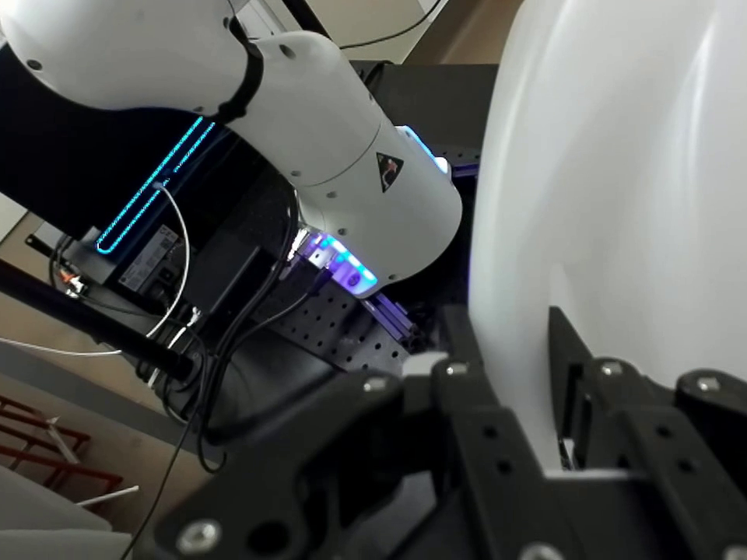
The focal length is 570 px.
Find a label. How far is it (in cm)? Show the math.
Location: (154, 251)
Edge pixels: (127, 287), (170, 230)
Size in pixels = sqrt((170 - 127)^2 + (287 - 230)^2) = 71 px
Actual size: about 9.9 cm
Distance from the camera = focal length * actual size / size in pixels = 570 * 9.9 / 71 = 79.5 cm
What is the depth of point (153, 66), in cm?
38.3
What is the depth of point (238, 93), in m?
0.432
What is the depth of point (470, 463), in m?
0.089
